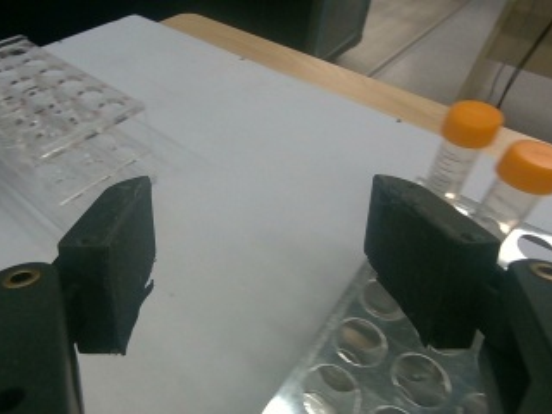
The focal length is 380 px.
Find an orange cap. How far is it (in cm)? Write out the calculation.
Pixel: (475, 119)
Edges: (461, 145), (483, 102)
Size in the image = sqrt((483 - 461)^2 + (145 - 102)^2) = 48 px
Real size ≈ 2.0 cm
Depth = focal length * real size / size in the image = 380 * 2.0 / 48 = 15.8 cm
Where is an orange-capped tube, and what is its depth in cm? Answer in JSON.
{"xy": [535, 164], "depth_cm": 13.2}
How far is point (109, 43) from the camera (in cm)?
47.3
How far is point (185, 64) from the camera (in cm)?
44.2
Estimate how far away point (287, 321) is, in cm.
22.6
